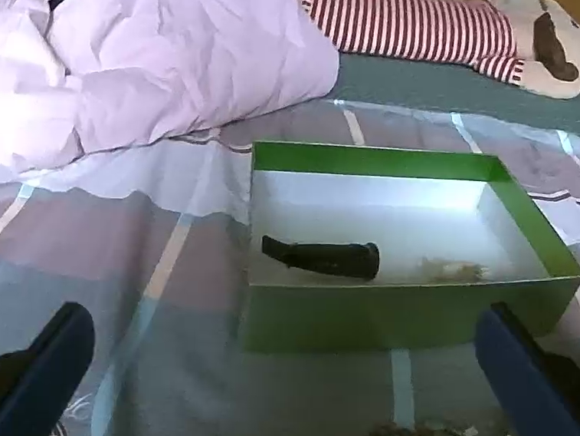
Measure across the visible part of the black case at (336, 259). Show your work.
Actual size ≈ 10.4 cm
Edges: (263, 254), (379, 262)
Apparent size = √((379 − 263)² + (262 − 254)²) = 116 px
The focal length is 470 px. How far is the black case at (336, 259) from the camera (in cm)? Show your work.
Depth = focal length × actual size ÷ apparent size = 470 × 10.4 ÷ 116 = 42.1 cm
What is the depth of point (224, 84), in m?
0.607
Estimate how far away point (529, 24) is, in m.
0.969
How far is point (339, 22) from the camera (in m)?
0.987
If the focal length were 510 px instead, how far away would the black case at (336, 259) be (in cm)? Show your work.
Depth = focal length × actual size ÷ apparent size = 510 × 10.4 ÷ 116 = 45.7 cm
